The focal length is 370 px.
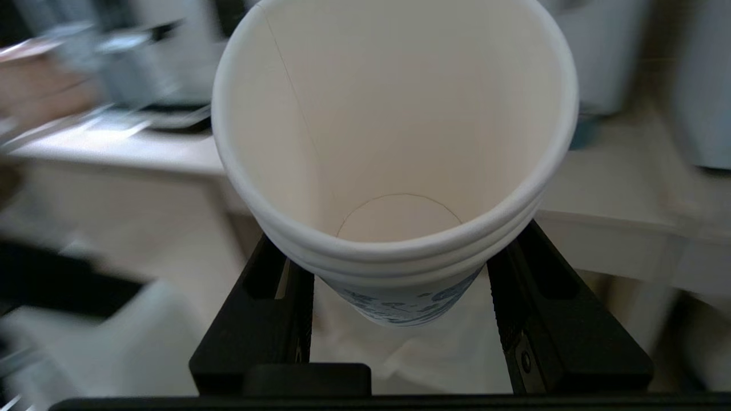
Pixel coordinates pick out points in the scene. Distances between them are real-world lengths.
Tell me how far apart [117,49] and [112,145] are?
0.26 m

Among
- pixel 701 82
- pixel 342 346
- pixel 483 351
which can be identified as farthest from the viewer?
pixel 342 346

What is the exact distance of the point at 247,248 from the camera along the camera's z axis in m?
0.91

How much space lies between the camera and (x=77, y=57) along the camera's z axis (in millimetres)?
1075

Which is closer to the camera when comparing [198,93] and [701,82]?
[701,82]

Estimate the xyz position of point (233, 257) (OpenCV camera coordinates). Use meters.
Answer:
(-0.328, 0.131, 0.926)

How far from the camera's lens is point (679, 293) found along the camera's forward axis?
1.644 ft

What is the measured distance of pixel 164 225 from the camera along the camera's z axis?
0.99 metres

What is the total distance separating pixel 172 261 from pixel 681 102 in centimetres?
125.2

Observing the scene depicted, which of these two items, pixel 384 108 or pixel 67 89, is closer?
pixel 384 108

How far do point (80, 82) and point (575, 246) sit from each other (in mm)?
1445

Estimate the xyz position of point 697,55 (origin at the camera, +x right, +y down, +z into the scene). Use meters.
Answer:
(0.529, -0.236, 0.588)

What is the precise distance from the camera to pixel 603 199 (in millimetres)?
508

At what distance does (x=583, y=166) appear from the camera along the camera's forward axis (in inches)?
23.04

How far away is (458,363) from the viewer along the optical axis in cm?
83.6

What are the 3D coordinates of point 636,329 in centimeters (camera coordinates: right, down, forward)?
(41.3, 19.1, 56.0)

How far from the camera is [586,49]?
0.64m

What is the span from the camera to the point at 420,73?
0.12 metres

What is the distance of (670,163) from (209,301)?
3.764ft

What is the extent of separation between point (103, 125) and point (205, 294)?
0.63 metres

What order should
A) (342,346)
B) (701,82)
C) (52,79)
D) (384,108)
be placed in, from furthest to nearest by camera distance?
(52,79), (342,346), (701,82), (384,108)

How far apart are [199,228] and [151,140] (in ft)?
1.06
